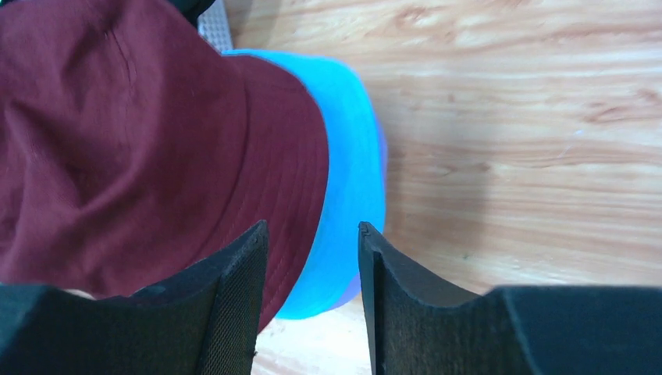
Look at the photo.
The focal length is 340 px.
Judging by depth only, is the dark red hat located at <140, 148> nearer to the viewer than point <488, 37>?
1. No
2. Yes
2
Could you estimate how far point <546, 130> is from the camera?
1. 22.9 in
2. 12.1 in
2
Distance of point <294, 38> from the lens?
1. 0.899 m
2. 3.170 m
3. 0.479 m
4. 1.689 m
3
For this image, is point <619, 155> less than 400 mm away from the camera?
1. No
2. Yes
2
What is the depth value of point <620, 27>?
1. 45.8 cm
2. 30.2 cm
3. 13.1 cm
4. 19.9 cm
2
